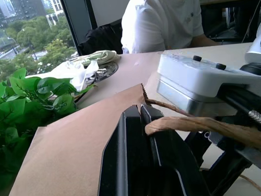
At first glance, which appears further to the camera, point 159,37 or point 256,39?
point 159,37

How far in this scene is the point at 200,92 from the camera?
108 mm

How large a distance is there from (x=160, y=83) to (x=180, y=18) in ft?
2.68

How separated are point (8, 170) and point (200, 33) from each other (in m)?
0.91

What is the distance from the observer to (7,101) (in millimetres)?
343

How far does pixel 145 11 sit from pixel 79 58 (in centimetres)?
33.5

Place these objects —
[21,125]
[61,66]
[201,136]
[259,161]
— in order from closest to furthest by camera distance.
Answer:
[259,161] → [201,136] → [21,125] → [61,66]

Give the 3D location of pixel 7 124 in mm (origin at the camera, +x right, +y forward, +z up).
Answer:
(-225, 344, -49)

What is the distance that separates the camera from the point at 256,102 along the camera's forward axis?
10.1 cm

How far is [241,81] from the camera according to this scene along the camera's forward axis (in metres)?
0.11

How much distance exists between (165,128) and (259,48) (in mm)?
151

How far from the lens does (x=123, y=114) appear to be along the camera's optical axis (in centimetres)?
8.0

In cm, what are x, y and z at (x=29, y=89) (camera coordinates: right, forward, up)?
(-21.5, 40.4, 1.9)

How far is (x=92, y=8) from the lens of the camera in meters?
0.97

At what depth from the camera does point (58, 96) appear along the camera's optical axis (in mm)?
438

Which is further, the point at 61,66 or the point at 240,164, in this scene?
the point at 61,66

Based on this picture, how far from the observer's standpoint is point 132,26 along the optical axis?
2.705 feet

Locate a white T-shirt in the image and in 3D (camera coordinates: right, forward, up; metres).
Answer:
(161,18), at (0.129, 0.816, 0.335)
